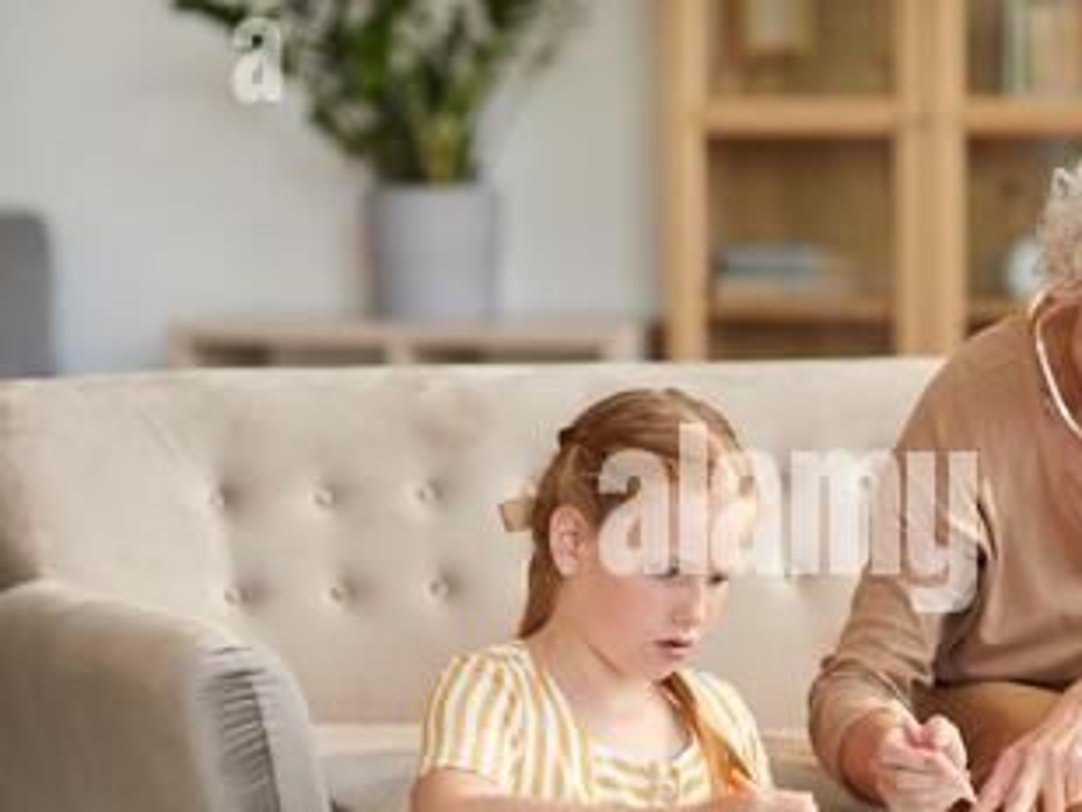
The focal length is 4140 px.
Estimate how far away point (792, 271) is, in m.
7.079
